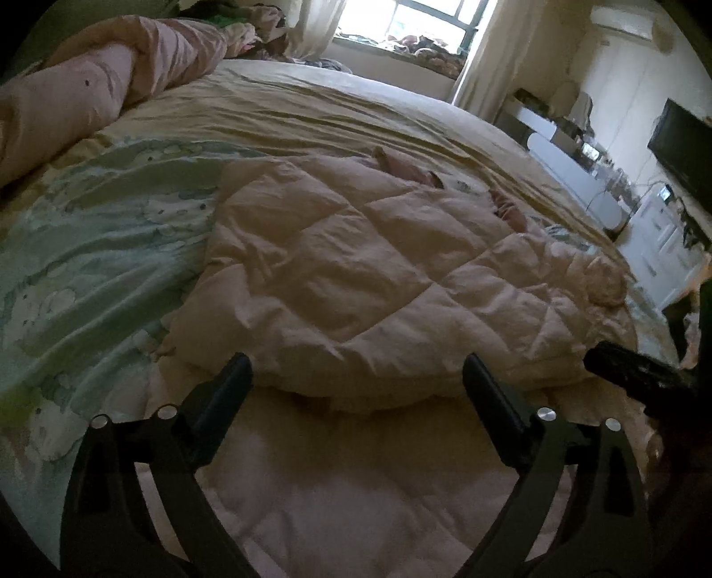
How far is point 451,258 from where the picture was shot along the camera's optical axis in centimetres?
18.0

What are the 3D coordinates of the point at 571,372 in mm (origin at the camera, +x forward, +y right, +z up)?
(174, 186, -76)

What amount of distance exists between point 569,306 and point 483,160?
56.0cm

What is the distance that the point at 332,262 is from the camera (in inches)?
6.03

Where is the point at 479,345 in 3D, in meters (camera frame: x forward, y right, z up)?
(0.140, 0.069, -0.034)

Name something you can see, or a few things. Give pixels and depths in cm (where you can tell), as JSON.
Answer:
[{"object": "window", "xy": [426, 22]}, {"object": "pale blue-green printed cover", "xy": [89, 248]}, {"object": "beige sheet", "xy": [356, 111], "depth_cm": 60.8}, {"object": "dark screen", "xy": [681, 138]}, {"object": "pale pink quilted jacket", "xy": [365, 276], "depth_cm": 15.2}]

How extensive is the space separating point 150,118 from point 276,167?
503 mm

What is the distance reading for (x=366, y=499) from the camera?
0.105 m

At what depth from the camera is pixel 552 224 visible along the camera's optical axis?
48.3 cm

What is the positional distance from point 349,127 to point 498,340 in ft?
1.672

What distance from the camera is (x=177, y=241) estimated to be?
220 millimetres

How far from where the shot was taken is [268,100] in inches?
21.68

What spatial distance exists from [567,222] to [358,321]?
27.43 inches

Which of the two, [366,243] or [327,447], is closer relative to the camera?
[327,447]

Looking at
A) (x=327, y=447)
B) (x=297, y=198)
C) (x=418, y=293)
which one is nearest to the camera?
(x=327, y=447)

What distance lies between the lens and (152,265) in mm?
184

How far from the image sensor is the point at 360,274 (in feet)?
0.496

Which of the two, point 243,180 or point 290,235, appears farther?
point 243,180
